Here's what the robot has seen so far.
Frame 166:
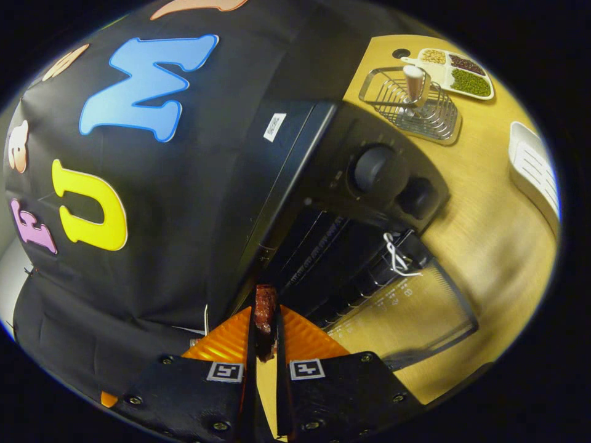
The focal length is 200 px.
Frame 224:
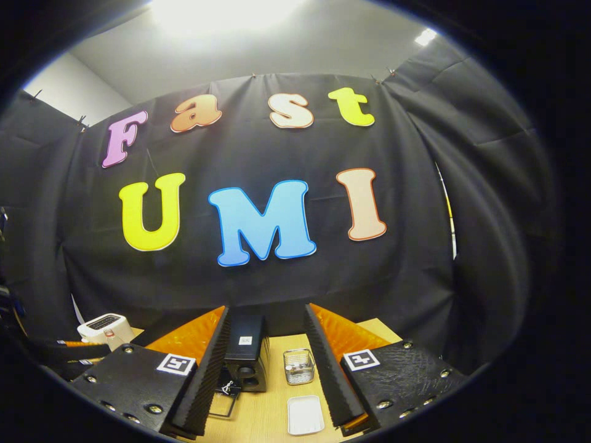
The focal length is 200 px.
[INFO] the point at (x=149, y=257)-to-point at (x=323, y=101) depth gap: 18 cm
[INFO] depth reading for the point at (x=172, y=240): 60 cm
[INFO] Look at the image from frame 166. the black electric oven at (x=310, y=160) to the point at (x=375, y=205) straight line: 7 cm
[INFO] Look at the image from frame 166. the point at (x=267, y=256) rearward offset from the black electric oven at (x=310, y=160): 4 cm
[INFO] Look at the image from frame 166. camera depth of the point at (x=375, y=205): 14 cm
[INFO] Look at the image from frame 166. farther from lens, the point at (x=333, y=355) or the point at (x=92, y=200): the point at (x=92, y=200)
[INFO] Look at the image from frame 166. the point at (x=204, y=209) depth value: 46 cm
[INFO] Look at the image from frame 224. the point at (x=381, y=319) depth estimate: 69 cm
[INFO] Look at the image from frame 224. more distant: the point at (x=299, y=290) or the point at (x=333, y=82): the point at (x=333, y=82)
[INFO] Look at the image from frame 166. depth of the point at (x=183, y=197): 43 cm
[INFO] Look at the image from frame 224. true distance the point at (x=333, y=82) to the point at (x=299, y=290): 114 cm
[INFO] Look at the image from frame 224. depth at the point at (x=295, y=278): 67 cm
